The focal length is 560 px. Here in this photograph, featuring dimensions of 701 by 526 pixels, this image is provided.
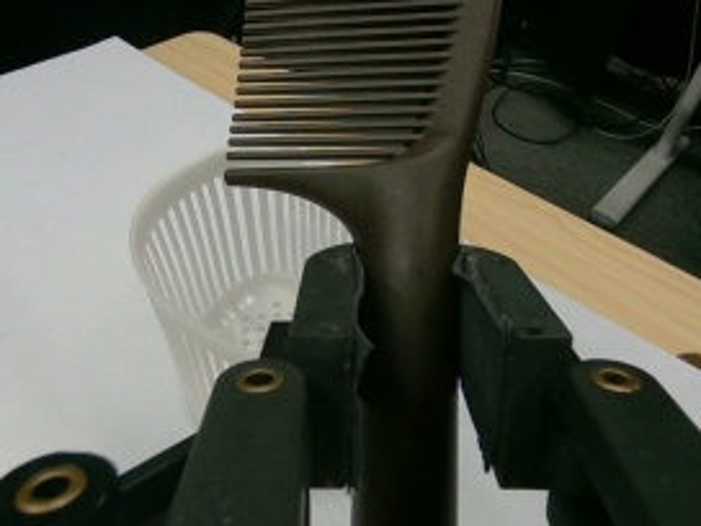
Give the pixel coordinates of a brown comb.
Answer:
(400, 119)

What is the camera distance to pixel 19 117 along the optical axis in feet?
1.384

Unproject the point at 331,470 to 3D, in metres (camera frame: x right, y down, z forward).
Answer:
(-0.003, 0.028, 0.076)

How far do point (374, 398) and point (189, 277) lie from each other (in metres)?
0.191

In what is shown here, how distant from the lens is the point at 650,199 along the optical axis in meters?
1.418

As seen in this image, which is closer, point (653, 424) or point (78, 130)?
point (653, 424)

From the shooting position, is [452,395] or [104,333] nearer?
[452,395]

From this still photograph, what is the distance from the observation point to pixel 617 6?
4.442 ft

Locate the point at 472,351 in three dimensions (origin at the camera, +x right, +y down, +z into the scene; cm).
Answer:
(1.9, 1.4, 8.6)

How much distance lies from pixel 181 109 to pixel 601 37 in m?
1.357

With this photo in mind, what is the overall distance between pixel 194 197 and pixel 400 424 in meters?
0.187

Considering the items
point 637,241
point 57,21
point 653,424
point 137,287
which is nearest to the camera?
point 653,424

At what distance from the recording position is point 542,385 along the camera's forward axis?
7.3 centimetres

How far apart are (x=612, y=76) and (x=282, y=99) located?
6.515ft

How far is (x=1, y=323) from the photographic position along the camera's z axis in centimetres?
29.7

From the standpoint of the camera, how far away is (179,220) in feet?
0.807

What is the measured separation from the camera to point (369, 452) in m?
0.090

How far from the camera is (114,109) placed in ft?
1.431
